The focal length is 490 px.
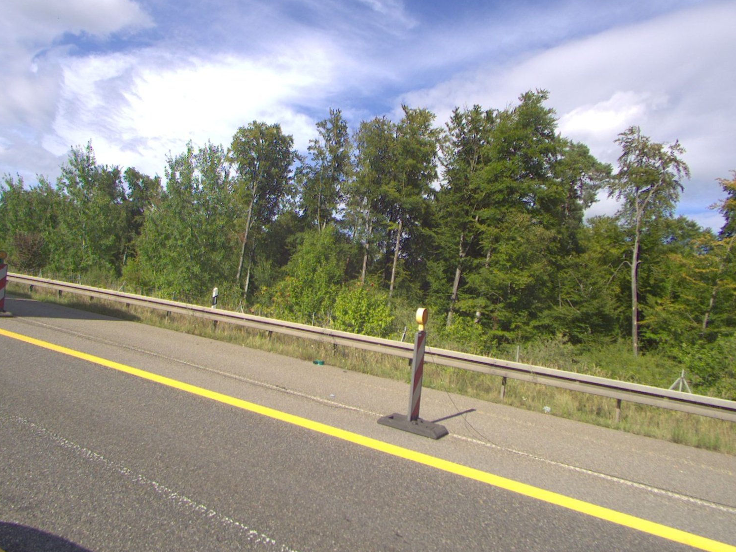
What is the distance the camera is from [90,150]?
36.4 metres

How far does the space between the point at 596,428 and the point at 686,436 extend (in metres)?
1.29

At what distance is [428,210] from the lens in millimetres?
62085

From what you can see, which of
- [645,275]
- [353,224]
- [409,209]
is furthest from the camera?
[353,224]

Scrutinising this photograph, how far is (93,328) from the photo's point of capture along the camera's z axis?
11048 mm

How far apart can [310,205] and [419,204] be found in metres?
16.8

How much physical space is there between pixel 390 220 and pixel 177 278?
4632 cm

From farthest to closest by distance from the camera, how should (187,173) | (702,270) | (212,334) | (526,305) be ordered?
(526,305) → (702,270) → (187,173) → (212,334)

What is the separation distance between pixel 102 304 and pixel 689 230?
206ft

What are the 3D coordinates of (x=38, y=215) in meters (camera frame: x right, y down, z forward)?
(-29.63, -5.28, 42.10)

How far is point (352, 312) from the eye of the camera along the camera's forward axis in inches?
820

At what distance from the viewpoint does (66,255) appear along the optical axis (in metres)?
34.4

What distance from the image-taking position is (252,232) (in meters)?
72.4

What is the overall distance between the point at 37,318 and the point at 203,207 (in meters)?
19.4

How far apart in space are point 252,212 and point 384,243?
21.1 metres

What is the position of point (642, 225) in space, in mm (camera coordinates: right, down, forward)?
(25135, -4413, 46830)

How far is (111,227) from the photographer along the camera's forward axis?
35589mm

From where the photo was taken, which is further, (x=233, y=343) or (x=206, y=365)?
(x=233, y=343)

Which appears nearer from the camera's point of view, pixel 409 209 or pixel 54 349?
pixel 54 349

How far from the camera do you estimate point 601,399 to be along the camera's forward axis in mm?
9749

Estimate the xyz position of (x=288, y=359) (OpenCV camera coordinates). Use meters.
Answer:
(-1.77, 1.78, 10.61)

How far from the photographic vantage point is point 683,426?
7974 millimetres

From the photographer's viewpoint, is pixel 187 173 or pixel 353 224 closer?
pixel 187 173
